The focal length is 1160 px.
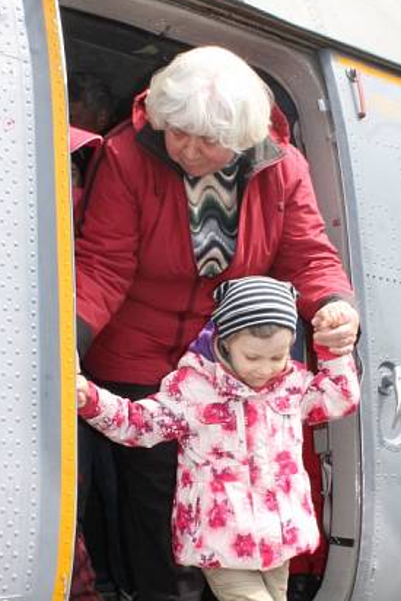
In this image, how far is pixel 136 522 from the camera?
329 centimetres

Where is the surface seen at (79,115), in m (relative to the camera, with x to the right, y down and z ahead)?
(-0.43, -0.65, 4.14)

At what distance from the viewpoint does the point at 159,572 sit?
10.6ft

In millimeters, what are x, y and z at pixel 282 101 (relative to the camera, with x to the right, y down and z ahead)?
(261, -633, 3743)

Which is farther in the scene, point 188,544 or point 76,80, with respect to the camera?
point 76,80

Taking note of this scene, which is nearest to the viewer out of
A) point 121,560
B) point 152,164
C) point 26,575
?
point 26,575

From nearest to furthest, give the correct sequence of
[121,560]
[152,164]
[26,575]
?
[26,575] → [152,164] → [121,560]

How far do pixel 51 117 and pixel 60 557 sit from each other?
1.04 metres

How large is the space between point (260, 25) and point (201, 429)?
124 cm

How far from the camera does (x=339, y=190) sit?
139 inches

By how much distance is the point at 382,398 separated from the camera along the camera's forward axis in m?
3.42

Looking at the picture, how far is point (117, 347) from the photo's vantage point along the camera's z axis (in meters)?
3.30

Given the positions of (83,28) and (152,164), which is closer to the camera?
(152,164)

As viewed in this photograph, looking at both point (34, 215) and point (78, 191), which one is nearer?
point (34, 215)

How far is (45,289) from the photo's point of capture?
2.71 meters

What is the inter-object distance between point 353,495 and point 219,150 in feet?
3.56

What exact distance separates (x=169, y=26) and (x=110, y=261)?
0.77 metres

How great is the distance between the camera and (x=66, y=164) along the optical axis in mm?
2794

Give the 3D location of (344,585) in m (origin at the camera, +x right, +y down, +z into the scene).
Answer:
(0.42, 0.83, 3.30)

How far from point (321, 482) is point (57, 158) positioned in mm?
1378

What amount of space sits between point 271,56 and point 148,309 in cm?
92

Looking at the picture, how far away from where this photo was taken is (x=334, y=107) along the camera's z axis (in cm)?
353

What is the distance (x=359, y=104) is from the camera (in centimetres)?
357
